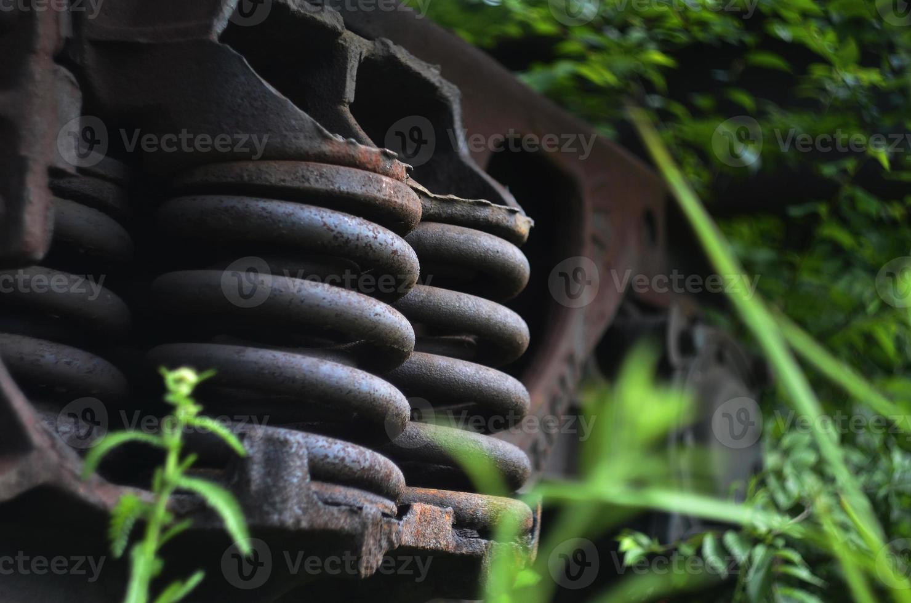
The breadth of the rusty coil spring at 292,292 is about 23 centimetres.
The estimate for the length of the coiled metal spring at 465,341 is 24 centimetres.
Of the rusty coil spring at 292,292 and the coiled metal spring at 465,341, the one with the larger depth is the coiled metal spring.
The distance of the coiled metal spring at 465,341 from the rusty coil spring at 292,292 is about 25 centimetres.
